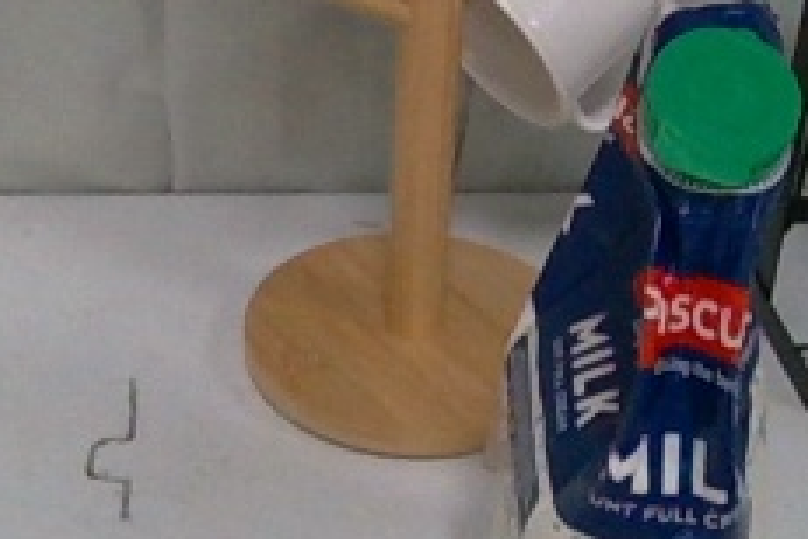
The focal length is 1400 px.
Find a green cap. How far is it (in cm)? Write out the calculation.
Position in the image: (722, 99)
Edges: (641, 108), (799, 108)
Span in pixels = 799 - 641 = 158 px
Physical span: about 3.0 cm
Distance = focal length * physical span / span in pixels = 1400 * 3.0 / 158 = 26.6 cm
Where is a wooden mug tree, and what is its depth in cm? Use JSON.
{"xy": [379, 327], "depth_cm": 51.9}
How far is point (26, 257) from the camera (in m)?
0.58
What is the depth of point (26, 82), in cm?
57.1
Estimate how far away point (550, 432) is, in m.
0.32
